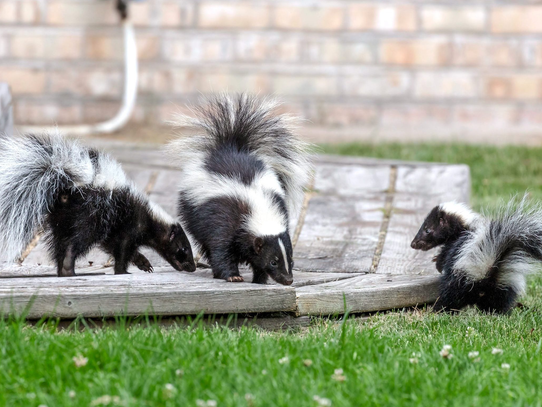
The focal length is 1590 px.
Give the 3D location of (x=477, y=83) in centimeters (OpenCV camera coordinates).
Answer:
(253, -147, 1946)

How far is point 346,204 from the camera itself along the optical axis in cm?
1198

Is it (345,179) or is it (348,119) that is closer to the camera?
(345,179)

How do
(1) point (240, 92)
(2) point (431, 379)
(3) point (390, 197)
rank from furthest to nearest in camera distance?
1. (1) point (240, 92)
2. (3) point (390, 197)
3. (2) point (431, 379)

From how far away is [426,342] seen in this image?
271 inches

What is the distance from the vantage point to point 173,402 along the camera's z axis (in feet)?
17.1

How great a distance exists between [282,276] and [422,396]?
8.35 ft

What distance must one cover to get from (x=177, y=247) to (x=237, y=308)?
1.68 meters

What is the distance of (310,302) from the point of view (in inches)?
297

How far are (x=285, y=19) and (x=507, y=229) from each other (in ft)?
37.1

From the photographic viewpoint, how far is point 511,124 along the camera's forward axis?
64.8 feet

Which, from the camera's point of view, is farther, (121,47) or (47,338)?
(121,47)

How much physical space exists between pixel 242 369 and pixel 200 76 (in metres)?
13.8

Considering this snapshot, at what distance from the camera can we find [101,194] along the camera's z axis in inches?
322

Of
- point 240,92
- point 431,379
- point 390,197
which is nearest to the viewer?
point 431,379

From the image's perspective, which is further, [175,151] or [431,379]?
[175,151]

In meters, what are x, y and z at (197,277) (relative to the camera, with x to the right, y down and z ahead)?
(-0.38, 0.38, 8.20)

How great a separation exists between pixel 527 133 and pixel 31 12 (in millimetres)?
6192

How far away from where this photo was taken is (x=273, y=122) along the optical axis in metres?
9.28

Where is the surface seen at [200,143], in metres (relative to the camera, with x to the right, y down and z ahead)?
(-0.41, -0.34, 9.13)

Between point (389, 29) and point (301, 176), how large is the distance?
998 cm

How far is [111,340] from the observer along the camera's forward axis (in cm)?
609

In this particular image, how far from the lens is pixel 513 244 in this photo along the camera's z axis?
8.08 metres
